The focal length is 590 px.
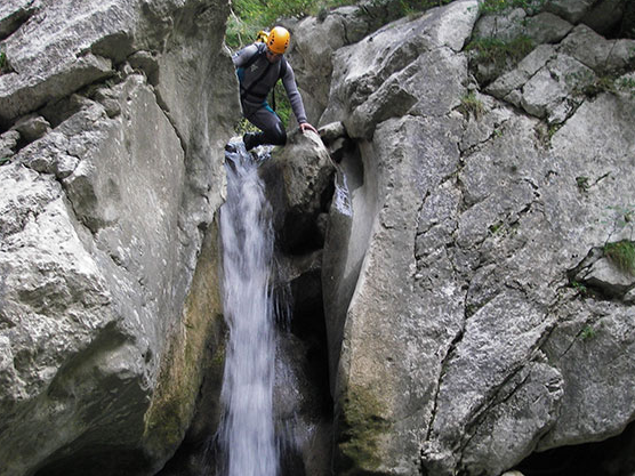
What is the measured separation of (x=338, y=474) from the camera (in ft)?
19.1

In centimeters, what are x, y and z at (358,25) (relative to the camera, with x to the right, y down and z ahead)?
(73, -382, 1078)

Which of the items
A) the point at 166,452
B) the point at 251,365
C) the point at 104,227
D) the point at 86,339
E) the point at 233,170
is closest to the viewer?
the point at 86,339

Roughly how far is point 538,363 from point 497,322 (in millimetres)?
574

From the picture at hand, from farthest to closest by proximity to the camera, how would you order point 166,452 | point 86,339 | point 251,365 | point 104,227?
1. point 251,365
2. point 166,452
3. point 104,227
4. point 86,339

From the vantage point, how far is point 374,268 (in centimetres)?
649

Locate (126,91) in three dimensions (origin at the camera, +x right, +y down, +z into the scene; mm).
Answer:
(-1694, -1292, 5214)

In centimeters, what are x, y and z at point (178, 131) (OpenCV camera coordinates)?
(-148, -113, 627)

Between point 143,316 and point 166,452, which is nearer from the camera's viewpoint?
point 143,316

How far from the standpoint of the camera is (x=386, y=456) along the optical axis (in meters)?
5.67

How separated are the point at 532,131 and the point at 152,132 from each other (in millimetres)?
4548

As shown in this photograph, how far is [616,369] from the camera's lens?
20.0 ft

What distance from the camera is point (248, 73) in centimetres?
898

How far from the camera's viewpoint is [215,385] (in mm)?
7009

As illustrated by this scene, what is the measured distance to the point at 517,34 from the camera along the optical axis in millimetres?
8017

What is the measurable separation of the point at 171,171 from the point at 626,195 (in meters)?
5.07

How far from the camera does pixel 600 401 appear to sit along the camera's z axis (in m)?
6.03

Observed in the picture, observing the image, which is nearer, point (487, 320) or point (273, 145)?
point (487, 320)

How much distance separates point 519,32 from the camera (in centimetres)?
803

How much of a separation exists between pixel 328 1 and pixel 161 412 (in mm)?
8860

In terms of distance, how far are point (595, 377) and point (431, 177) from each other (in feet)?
9.15

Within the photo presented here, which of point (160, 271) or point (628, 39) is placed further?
point (628, 39)

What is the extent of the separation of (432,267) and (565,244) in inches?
60.0
